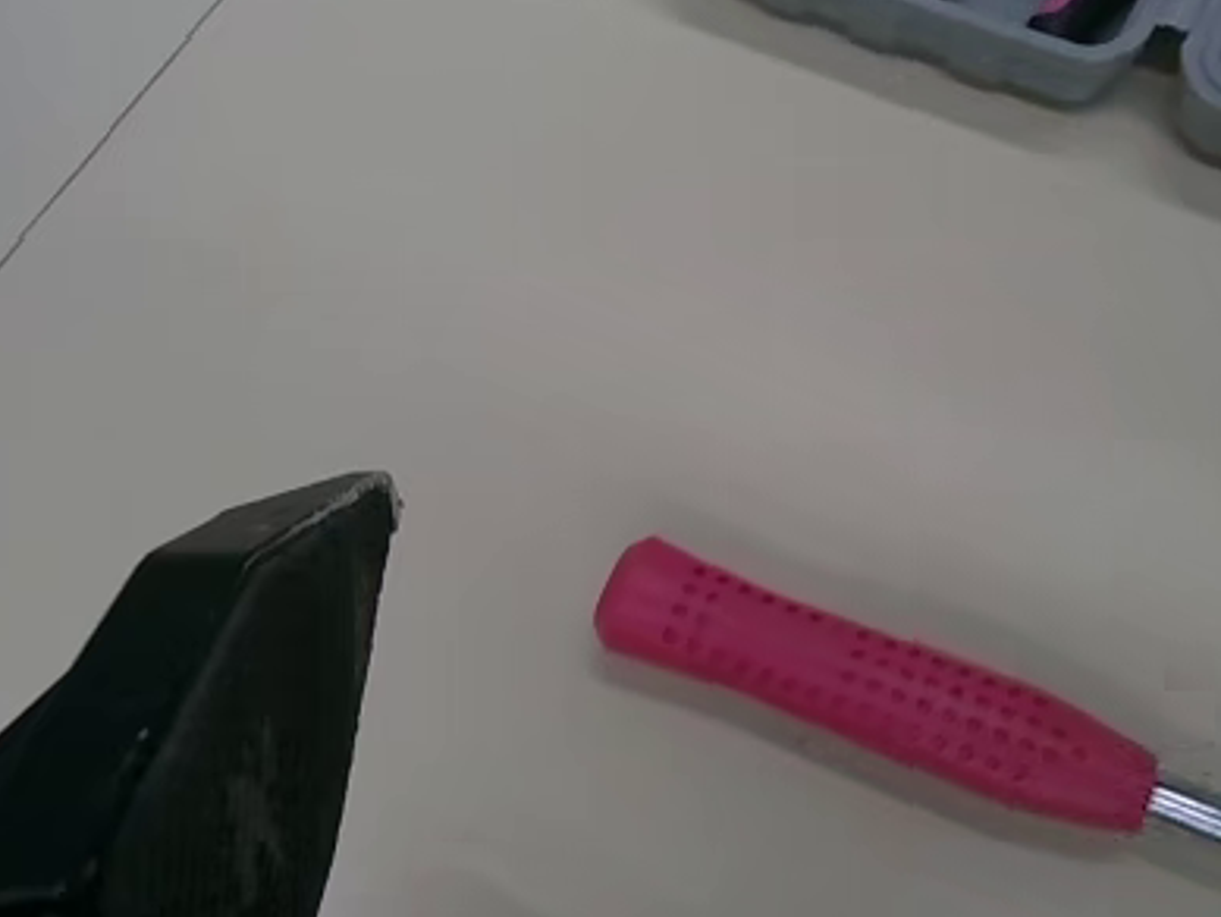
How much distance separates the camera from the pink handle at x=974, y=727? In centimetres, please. 20.9
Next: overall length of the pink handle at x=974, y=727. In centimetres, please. 9.9
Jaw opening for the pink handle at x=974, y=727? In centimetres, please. 1.9
